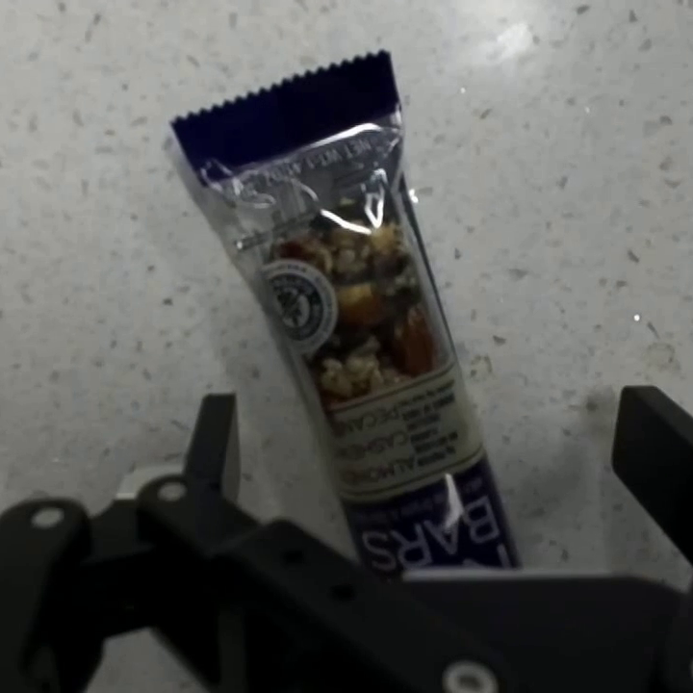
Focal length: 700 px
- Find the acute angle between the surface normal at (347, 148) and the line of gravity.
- 11°.
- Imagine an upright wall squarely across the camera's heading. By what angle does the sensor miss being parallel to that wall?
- 78°.
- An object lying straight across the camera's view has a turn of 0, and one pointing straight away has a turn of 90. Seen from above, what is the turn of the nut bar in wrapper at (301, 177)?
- 75°.
